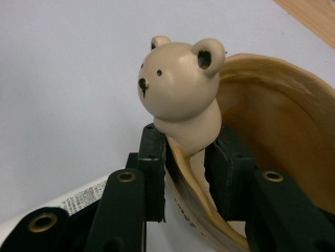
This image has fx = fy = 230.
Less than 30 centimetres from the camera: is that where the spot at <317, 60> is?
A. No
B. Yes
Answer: B.
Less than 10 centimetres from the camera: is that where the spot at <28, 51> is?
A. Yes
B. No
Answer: B.
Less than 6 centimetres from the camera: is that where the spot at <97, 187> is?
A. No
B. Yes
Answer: A.
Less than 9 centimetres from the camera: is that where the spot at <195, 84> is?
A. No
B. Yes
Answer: B.
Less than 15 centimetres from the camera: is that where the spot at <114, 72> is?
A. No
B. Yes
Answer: A.
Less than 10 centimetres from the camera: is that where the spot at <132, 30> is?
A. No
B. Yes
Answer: A.
